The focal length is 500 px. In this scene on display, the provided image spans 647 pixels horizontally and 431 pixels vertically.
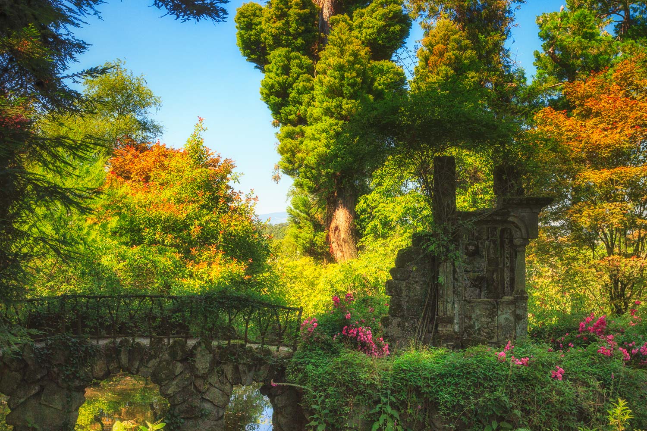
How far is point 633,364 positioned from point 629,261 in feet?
19.5

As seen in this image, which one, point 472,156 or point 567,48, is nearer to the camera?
point 472,156

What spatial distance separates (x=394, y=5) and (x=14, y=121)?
43.2 ft

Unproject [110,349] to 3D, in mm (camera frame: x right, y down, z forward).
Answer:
(-3642, 2291, 8500)

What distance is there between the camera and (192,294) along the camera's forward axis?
917 cm

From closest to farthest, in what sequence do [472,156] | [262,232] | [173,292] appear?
1. [472,156]
2. [173,292]
3. [262,232]

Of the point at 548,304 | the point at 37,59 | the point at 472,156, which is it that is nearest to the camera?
the point at 37,59

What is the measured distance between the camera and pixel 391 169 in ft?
31.6

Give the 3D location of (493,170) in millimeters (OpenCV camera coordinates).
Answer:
(3363, -893, 9844)

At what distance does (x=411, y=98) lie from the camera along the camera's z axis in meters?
8.88

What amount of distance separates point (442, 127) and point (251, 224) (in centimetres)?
826

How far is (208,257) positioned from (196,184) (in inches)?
93.5

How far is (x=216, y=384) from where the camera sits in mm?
8469

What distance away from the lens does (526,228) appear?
8648 mm

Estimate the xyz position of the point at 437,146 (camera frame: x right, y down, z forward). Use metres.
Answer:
(2.07, -1.25, 8.99)

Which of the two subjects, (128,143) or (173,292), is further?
(128,143)

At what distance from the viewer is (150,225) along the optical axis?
46.3ft

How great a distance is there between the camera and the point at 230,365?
8.46m

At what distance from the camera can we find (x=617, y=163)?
1328 cm

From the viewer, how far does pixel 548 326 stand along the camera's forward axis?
9891 mm

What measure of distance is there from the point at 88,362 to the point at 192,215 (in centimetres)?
623

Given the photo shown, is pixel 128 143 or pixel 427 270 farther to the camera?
pixel 128 143

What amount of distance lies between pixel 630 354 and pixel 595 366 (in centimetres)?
124
